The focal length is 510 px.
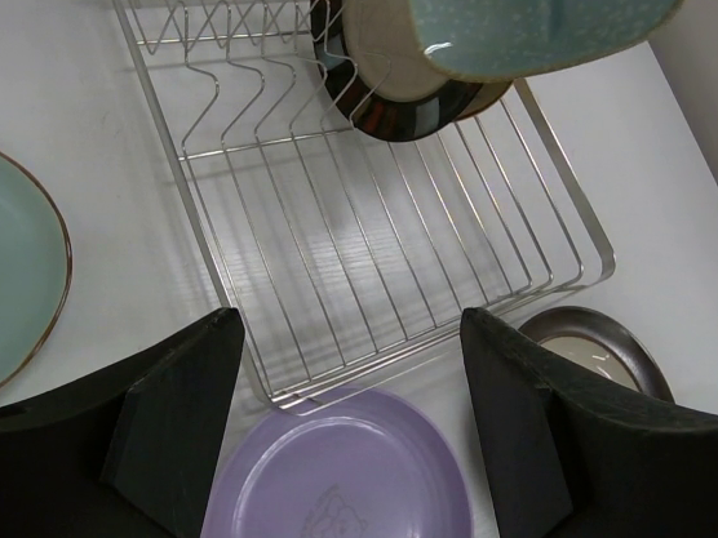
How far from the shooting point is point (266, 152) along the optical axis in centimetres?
44.1

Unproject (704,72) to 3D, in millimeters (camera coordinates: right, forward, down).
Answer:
(501, 711, -285)

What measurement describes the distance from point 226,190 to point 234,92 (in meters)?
0.098

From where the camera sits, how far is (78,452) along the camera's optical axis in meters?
0.067

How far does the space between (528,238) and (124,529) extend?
0.496 m

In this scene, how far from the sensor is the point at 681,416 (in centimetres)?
6.7

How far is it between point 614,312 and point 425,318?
0.753 ft

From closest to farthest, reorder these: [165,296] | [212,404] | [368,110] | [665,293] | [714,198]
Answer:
[212,404] < [165,296] < [368,110] < [665,293] < [714,198]

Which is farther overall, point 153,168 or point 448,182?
point 448,182

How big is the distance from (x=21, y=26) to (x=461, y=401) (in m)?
0.471

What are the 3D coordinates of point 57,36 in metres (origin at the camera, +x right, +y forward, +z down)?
(-0.242, 0.404, -0.187)

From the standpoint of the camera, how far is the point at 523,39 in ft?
0.820

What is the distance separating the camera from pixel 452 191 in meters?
0.504

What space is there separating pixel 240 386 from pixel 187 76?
26.7 cm

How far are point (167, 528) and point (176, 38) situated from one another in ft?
1.473

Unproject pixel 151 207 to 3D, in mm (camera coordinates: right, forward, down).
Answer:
(-159, 389, -48)

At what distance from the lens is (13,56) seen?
38.6cm

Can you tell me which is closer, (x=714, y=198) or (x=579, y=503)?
(x=579, y=503)

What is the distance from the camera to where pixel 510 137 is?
55.8cm

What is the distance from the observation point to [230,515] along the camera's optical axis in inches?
13.27

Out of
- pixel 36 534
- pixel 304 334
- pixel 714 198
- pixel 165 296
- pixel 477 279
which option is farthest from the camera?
pixel 714 198

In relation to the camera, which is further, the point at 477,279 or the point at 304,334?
the point at 477,279

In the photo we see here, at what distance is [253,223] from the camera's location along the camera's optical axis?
416 millimetres
